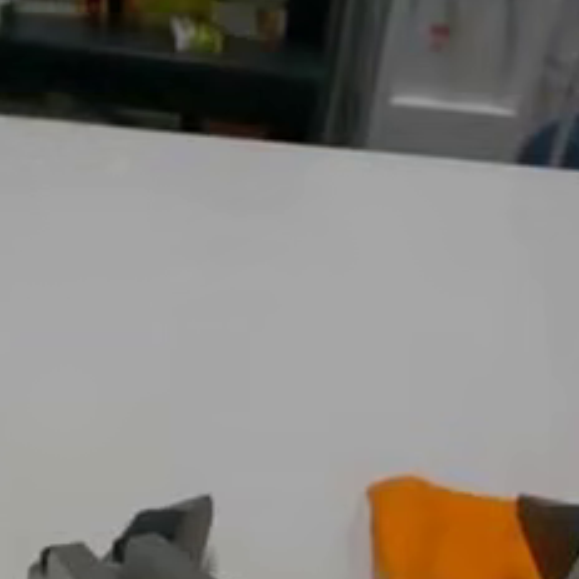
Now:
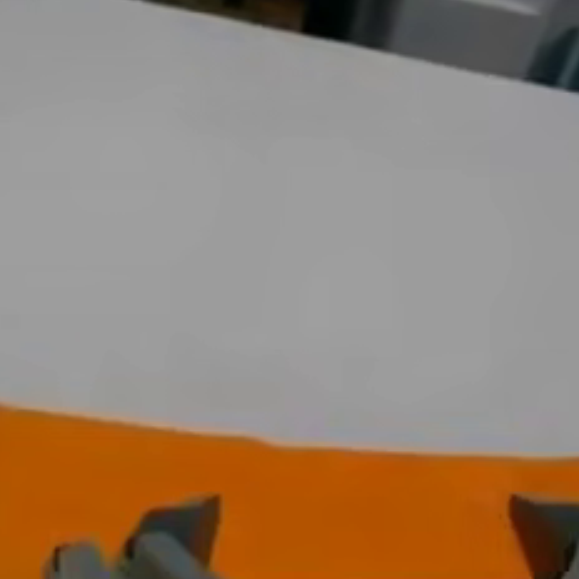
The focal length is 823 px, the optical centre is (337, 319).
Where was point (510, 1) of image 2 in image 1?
[482, 104]
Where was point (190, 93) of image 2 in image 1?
[143, 230]
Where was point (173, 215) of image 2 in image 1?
[127, 420]
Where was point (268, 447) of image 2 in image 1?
out of view
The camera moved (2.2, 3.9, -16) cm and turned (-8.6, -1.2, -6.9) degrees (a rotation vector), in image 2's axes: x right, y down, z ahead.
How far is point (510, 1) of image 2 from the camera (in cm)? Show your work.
In image 1: (482, 104)
Lens distortion: small
Without the rotation = (482, 104) rotated by (8.6, 1.2, 6.9) degrees = (542, -14)
Disparity in x = 542 - 510 = 32 px
Pixels from centre = 542 - 337 = 205 px
Depth = (focal length * move right - pixels from centre * move ahead) / disparity = (823 * 2.2 - 205 * (-16)) / 32 = (1810.6 - (-3280)) / 32 = 5090.6 / 32 = 159.1 cm
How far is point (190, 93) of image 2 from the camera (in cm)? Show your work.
In image 1: (143, 230)
Lens distortion: small
Without the rotation = (143, 230) rotated by (8.6, 1.2, 6.9) degrees = (175, 80)
Disparity in x = 175 - 190 = -15 px
Pixels from centre = 175 - 337 = -162 px
Depth = (focal length * move right - pixels from centre * move ahead) / disparity = (823 * 2.2 - (-162) * (-16)) / (-15) = (1810.6 - 2592) / (-15) = -781.4 / (-15) = 52.1 cm
